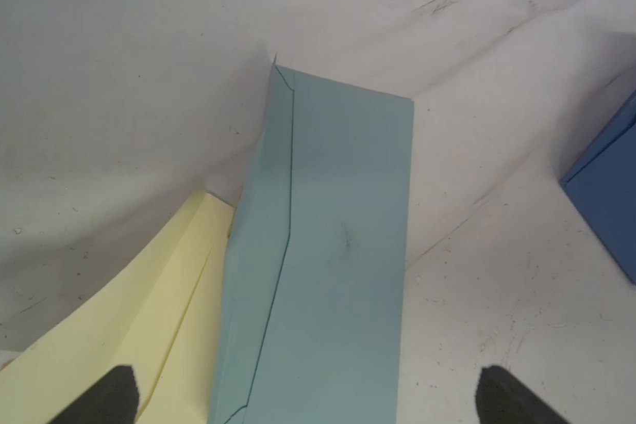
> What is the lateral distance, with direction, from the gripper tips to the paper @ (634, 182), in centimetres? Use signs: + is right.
29.3
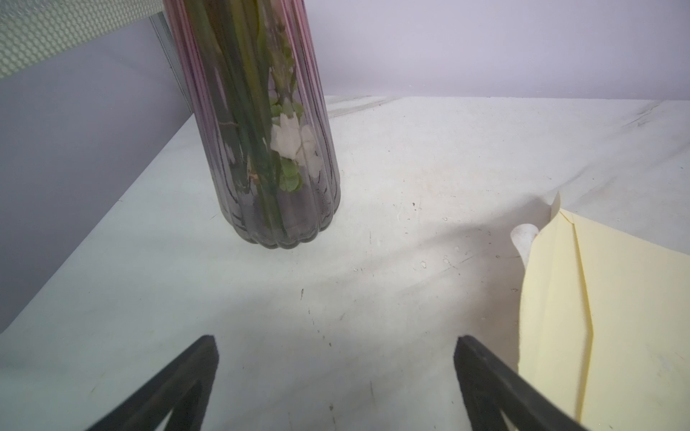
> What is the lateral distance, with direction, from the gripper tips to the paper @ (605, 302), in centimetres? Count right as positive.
18.3
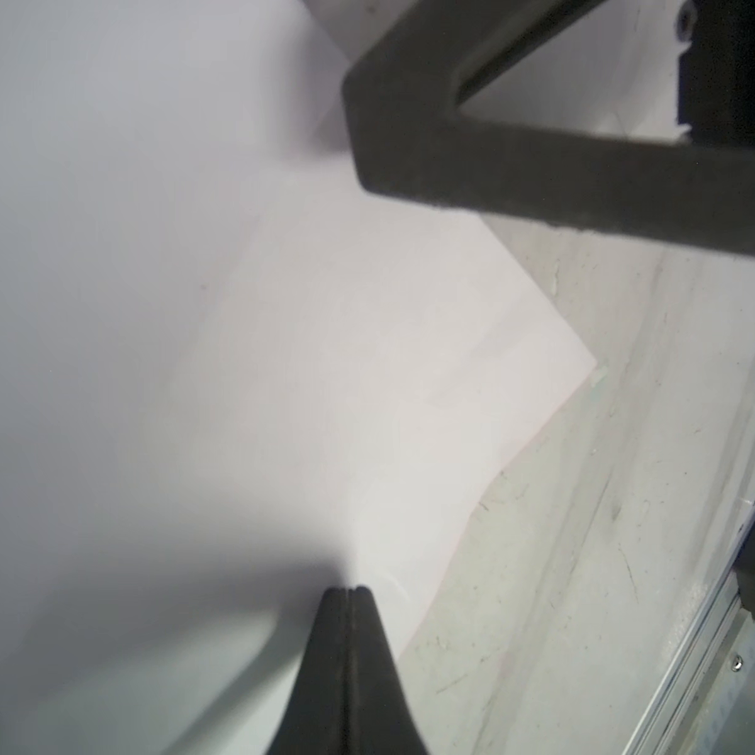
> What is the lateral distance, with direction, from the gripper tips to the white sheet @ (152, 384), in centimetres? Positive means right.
-3.1
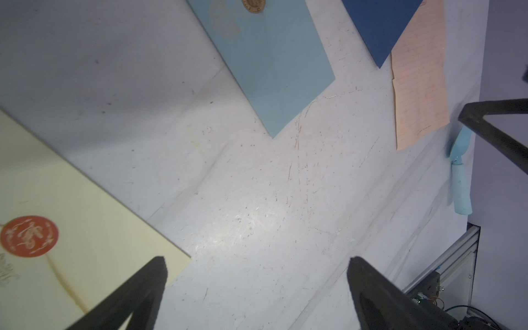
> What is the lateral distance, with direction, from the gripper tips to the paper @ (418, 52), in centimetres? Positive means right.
24.9
